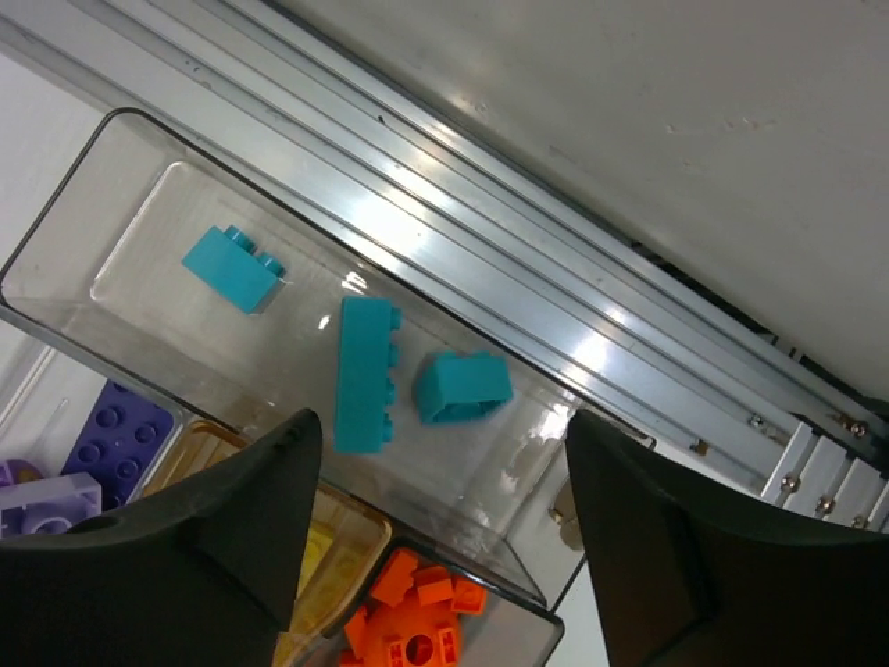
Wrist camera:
**If the two objects switched spots, which would shift right in the camera's view, the orange lego at <396, 580> or the purple brick at <125, 431>?**
the purple brick

**Suppose a toy car drives from the purple brick at <125, 431> straight to the photo's left side. Does it have to cross the middle of the photo?**
no

